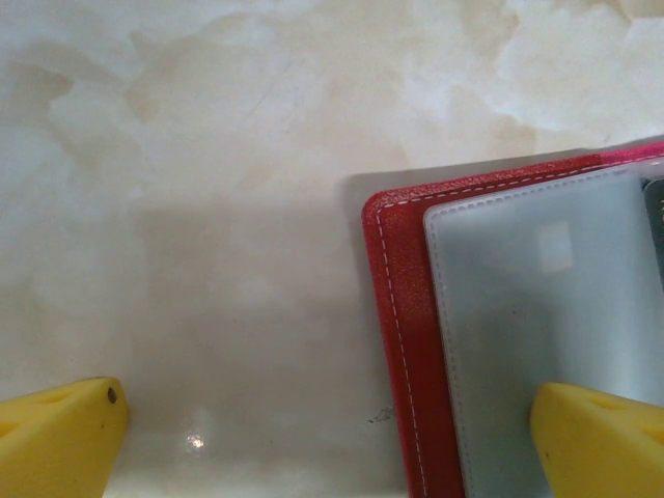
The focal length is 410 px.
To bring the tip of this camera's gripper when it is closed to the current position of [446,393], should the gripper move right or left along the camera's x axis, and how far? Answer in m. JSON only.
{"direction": "right", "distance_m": 0.028}

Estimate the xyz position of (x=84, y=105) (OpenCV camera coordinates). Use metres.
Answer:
(-0.054, -0.033, 0.091)

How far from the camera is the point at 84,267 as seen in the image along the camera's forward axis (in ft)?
0.308

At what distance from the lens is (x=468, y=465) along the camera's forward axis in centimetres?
9.7

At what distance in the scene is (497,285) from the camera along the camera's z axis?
94 millimetres

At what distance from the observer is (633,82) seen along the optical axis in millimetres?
96

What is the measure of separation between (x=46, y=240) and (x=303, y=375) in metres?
0.067

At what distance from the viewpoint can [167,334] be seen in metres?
0.096

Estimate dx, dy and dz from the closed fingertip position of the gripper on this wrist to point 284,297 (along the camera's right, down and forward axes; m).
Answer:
(-0.010, -0.024, 0.003)

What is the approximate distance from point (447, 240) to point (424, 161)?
0.063ft

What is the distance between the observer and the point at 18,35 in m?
0.089

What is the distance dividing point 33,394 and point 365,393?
0.233ft

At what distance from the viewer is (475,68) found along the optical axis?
94 millimetres

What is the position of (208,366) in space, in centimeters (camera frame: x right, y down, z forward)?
(-2.8, 2.7, 9.7)

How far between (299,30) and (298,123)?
0.068ft

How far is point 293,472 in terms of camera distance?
100mm

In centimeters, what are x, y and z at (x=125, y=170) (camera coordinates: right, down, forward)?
(-4.6, -1.9, 9.3)

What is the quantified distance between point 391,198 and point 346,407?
0.051 metres

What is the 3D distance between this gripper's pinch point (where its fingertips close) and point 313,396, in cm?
0.6

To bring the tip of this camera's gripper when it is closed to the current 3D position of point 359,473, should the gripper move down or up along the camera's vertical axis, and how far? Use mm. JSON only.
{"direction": "down", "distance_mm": 21}

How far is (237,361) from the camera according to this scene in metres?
0.097
